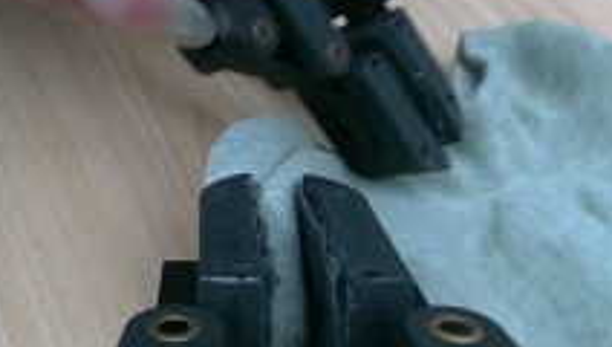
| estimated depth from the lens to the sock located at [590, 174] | 18.5 cm |
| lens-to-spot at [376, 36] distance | 15.7 cm |
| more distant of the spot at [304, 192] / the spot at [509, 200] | The spot at [509, 200] |
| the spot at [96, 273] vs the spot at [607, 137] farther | The spot at [607, 137] |
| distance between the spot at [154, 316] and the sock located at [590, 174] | 14.9 cm |
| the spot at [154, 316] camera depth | 7.1 cm |
